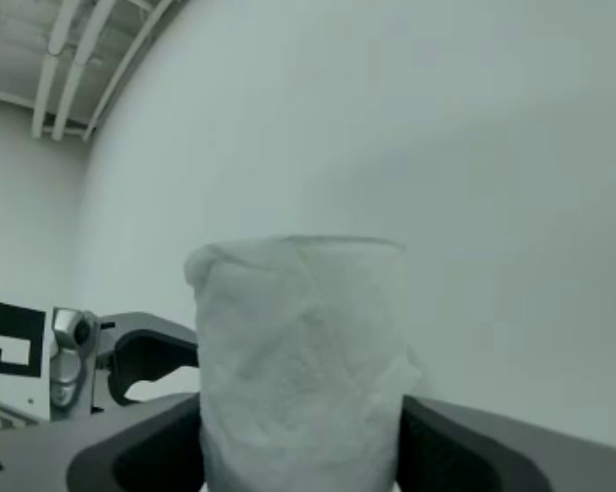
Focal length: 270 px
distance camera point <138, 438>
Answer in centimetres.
I'd say 5.5cm.
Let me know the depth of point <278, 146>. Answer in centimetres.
It's about 39.8cm away.
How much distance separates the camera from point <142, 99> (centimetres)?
Estimated at 99.0cm.
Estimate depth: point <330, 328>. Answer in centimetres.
Maybe 8.1cm.
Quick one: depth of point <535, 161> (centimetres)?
It's roughly 20.0cm from the lens.
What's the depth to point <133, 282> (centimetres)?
The camera is 70.3cm from point <133, 282>.
